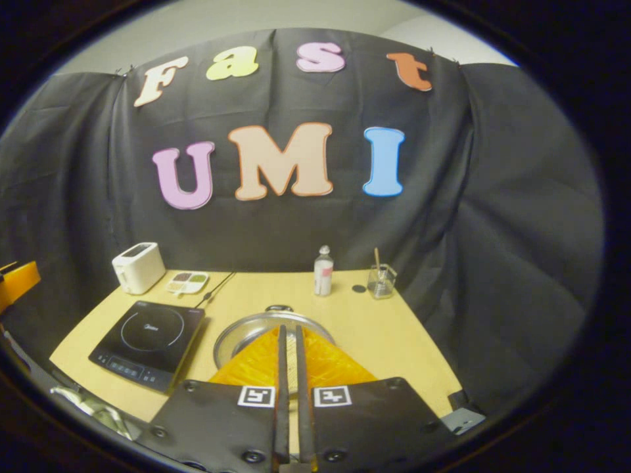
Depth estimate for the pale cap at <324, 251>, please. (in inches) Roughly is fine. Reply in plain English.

Looks like 28 inches.

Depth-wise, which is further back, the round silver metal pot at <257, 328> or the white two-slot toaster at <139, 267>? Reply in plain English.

The white two-slot toaster is further away.

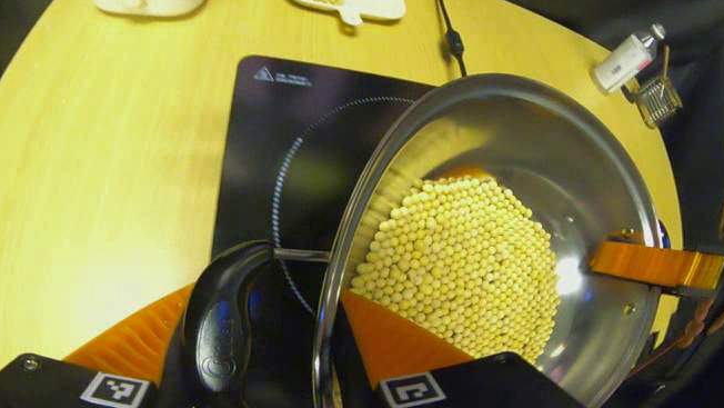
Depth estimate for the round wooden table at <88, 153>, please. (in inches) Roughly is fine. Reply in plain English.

Looks like 9 inches.

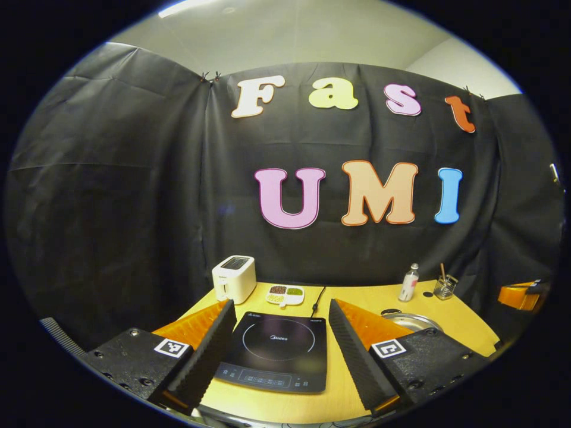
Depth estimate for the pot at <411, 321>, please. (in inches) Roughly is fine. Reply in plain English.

Looks like 16 inches.

